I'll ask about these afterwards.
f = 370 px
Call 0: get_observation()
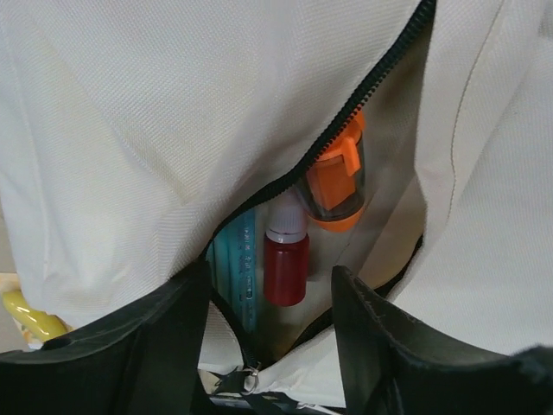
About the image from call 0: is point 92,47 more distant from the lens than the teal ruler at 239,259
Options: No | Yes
No
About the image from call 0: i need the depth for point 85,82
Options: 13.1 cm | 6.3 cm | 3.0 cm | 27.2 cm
13.1 cm
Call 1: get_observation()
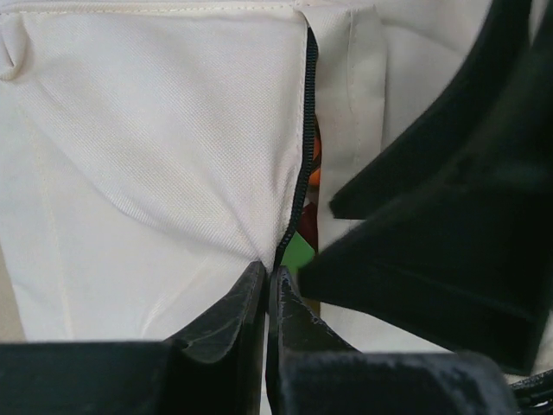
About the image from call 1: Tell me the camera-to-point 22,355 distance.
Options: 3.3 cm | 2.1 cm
3.3 cm
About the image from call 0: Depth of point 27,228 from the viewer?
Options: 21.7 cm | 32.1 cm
21.7 cm
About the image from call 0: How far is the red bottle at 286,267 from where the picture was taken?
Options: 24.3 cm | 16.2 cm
16.2 cm
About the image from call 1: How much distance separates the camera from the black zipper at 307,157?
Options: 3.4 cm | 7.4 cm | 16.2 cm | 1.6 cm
16.2 cm
